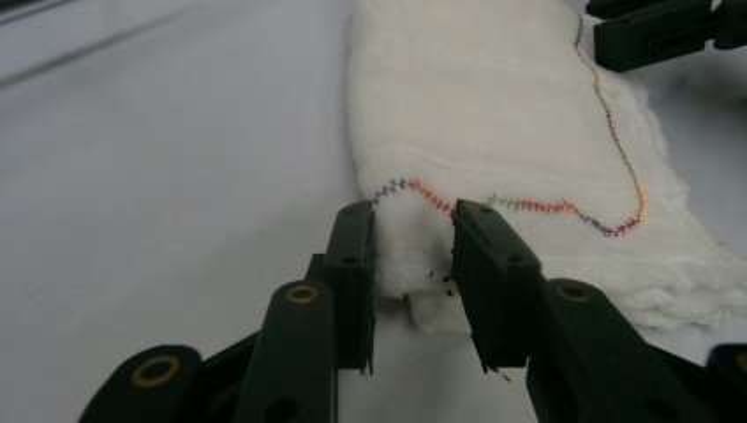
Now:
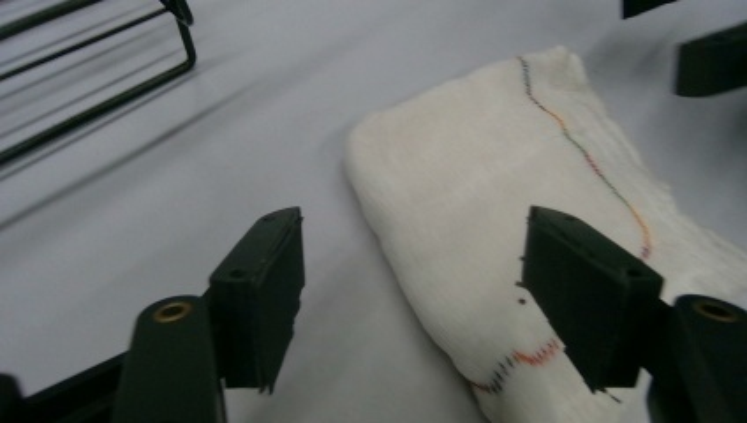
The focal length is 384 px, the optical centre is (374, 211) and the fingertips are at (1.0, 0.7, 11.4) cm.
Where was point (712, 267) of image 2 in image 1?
[709, 259]
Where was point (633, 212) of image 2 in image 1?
[635, 182]
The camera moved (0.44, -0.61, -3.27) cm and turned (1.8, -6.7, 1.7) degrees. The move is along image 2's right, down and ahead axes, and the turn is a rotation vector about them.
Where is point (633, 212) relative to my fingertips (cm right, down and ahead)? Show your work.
Same point in image 1: (635, 182)
Lens distortion: small
Corrected for the turn = (635, 182) rotated by (-1.8, 6.7, -1.7) degrees = (705, 183)
Parallax in x = 705 − 633 = 72 px
Pixels from centre = 705 − 374 = 331 px
Depth = (focal length × move right − pixels from centre × move ahead) ÷ parallax = (384 × 0.44 − 331 × (-3.27)) ÷ 72 = (168.96 − (-1082.37)) ÷ 72 = 1251.33 ÷ 72 = 17.4 cm
Right of the camera ≈ 11.9 cm
Down from the camera ≈ 0.0 cm
Offset = (right, down, depth) − fingertips = (11.9, 0.0, 17.4) − (1.0, 0.7, 11.4) = (10.9, -0.7, 6.0) cm
Between the fingers? no
